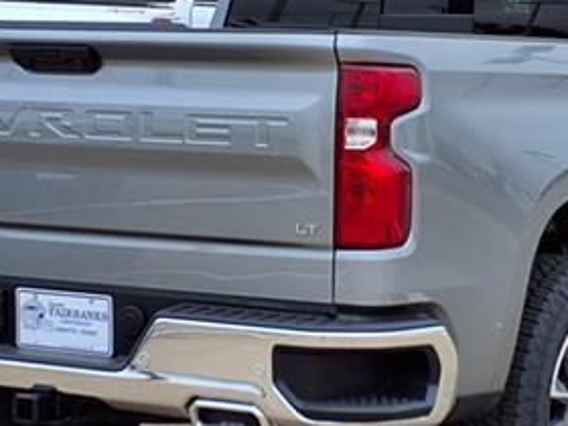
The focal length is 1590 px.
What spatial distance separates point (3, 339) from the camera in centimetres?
438

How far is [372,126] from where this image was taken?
3817mm

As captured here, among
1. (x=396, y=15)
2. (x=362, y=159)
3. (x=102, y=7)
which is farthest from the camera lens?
(x=102, y=7)

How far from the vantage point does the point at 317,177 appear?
152 inches

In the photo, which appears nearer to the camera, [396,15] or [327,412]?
[327,412]

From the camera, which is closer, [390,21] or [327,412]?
[327,412]

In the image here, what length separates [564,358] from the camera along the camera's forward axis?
14.7 ft

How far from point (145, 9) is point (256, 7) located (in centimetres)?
1106

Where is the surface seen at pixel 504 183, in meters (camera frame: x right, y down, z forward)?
(0.57, -0.08, 4.12)

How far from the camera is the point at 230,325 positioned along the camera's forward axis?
12.8 feet

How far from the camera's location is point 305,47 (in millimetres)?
3836

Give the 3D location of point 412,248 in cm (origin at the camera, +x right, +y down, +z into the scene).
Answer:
(31, 9, 388)

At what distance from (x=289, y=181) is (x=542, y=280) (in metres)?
0.90

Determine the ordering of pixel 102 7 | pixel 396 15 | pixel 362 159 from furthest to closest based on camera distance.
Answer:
pixel 102 7, pixel 396 15, pixel 362 159

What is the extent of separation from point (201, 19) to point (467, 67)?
1478 cm

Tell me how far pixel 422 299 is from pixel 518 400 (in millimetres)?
491

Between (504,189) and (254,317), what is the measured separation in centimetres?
74

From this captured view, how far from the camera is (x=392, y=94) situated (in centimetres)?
383

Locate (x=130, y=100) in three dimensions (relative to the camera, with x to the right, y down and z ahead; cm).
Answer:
(-39, -29, 410)

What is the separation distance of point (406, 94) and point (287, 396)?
0.79 metres

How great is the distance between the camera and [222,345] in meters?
3.93

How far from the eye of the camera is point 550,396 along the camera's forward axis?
4.36 metres

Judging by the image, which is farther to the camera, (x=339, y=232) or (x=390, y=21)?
(x=390, y=21)
